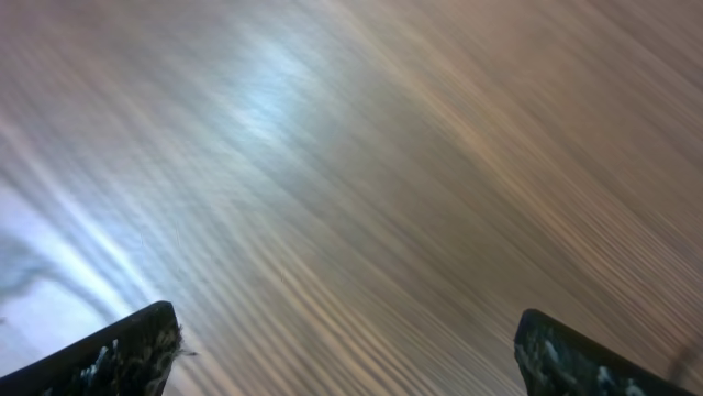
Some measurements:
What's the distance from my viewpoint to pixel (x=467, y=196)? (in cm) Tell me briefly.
The distance between the lens and pixel (x=467, y=196) is 23.0 centimetres.
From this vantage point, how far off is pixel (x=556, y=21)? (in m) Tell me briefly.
The depth of pixel (x=556, y=21) is 0.241 metres.
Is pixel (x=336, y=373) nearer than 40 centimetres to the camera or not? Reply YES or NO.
YES
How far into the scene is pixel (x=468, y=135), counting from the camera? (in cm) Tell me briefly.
The z-distance from the camera to pixel (x=468, y=135) is 23.3 centimetres.
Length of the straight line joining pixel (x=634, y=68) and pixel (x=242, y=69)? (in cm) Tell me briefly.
The distance separating pixel (x=634, y=68) and pixel (x=242, y=69) is roughly 26.4 centimetres.
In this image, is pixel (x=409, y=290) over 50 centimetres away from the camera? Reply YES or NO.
NO
